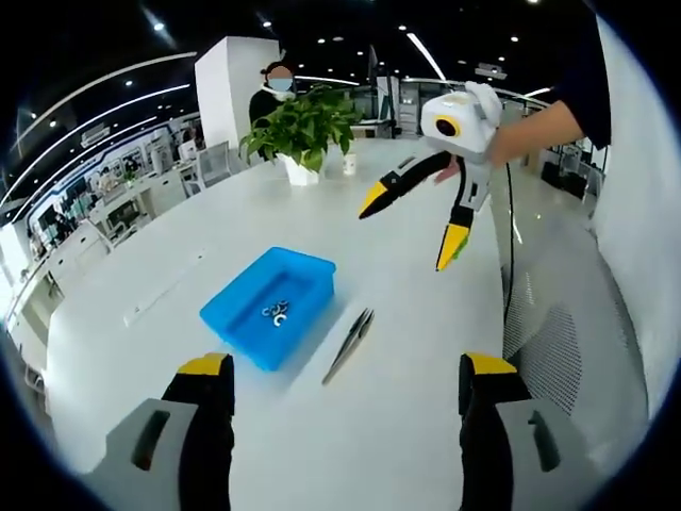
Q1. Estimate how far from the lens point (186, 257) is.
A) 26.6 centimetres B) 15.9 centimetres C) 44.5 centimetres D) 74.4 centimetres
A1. C) 44.5 centimetres

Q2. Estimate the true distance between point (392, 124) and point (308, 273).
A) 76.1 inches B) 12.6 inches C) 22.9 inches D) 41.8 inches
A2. A) 76.1 inches

